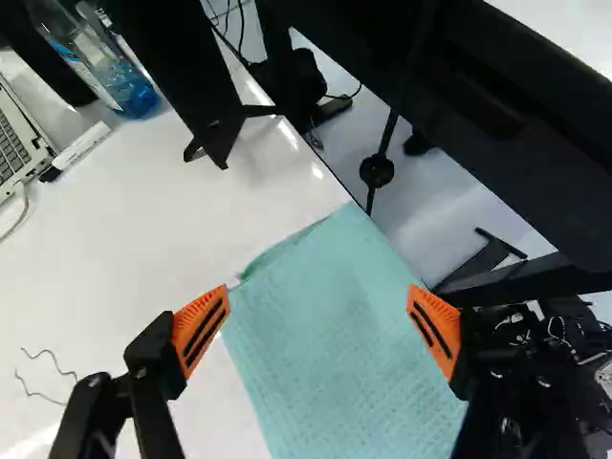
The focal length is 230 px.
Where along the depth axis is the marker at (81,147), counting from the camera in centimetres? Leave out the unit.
32.3
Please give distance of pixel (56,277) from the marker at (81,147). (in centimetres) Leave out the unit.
19.0
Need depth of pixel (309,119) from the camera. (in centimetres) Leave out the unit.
124.9
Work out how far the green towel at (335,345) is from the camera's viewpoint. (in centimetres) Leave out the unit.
21.3
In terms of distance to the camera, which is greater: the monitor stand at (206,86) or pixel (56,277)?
pixel (56,277)
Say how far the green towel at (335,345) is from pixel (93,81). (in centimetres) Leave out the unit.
43.8
